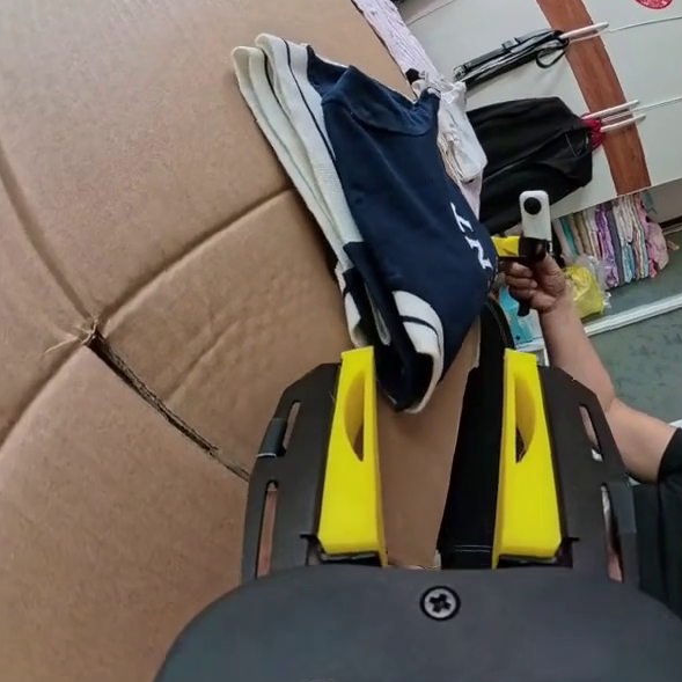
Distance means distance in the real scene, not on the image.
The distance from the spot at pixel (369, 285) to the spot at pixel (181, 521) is 23.5 centimetres.
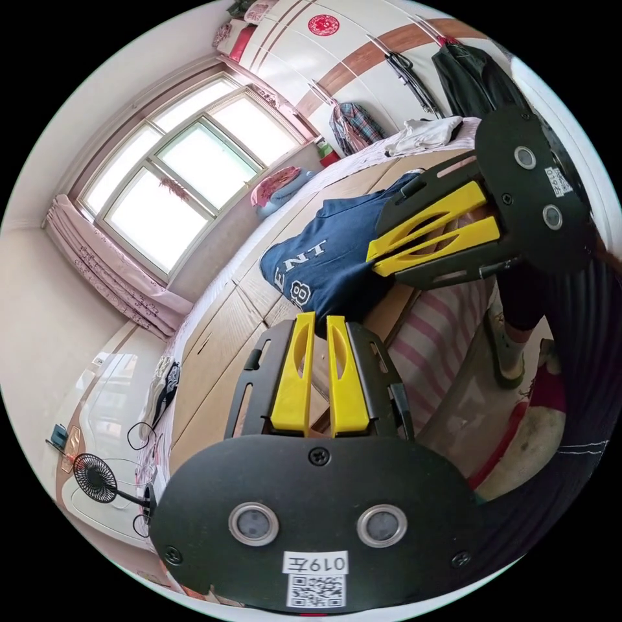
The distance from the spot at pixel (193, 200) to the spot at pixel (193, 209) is 14.3 centimetres.
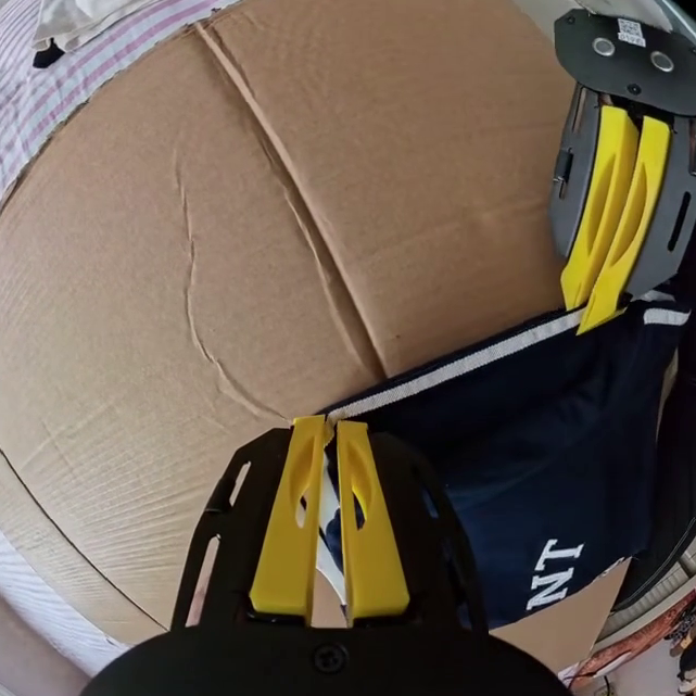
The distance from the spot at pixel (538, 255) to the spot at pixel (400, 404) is 16.2 centimetres.
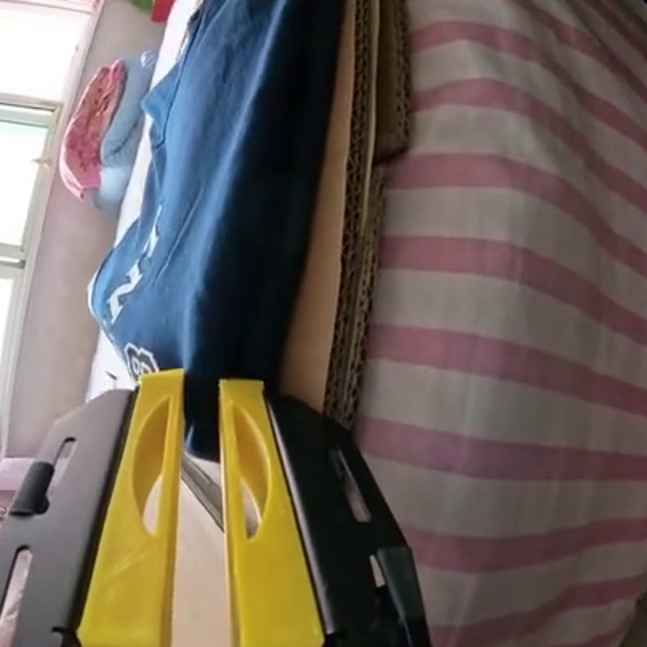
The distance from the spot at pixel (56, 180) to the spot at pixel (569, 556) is 301.3 centimetres.
